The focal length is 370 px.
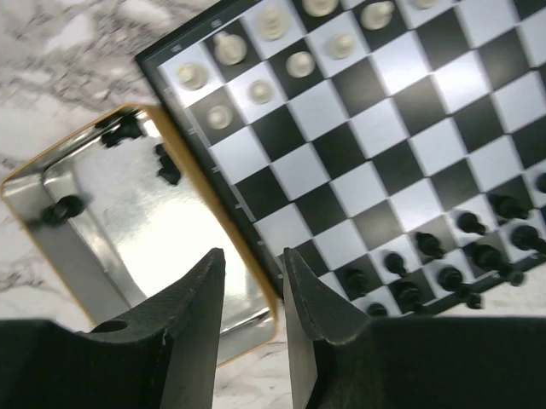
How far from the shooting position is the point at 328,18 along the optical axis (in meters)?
0.24

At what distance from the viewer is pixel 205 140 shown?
263 millimetres

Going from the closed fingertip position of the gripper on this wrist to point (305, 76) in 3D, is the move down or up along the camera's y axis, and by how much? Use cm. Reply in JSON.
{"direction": "up", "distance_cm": 10.8}

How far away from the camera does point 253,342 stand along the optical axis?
0.900 ft

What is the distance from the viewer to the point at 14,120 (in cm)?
27.6

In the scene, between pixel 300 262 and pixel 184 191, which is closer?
pixel 300 262

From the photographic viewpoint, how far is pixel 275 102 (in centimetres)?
25.6

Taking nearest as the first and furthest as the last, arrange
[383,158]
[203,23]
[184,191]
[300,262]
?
[300,262], [203,23], [383,158], [184,191]

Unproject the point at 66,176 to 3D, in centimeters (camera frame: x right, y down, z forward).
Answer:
(-16.0, -2.1, 28.4)

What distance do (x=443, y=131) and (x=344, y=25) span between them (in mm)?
100

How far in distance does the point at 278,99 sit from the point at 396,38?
0.287ft

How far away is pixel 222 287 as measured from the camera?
128 millimetres

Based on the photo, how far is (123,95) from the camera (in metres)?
0.27

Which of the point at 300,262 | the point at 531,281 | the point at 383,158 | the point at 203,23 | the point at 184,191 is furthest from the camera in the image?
the point at 531,281

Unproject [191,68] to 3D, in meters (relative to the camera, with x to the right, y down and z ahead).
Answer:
(-0.054, -0.091, 0.246)

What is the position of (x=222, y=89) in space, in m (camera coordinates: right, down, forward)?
(-0.035, -0.079, 0.254)

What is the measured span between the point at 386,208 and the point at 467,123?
0.08m

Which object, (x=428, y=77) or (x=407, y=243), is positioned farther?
(x=407, y=243)

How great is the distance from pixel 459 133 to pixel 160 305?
0.811 feet

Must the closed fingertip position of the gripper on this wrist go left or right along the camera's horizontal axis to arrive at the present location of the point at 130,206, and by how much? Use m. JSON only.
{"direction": "left", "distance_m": 0.104}

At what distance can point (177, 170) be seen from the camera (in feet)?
0.91

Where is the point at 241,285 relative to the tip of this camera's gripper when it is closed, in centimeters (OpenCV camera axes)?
(-1.8, 4.7, 15.6)

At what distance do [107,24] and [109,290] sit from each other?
7.91 inches

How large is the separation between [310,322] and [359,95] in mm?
213

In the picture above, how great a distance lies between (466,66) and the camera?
0.25 meters

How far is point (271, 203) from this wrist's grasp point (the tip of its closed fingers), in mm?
127

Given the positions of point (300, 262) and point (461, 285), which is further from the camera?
point (461, 285)
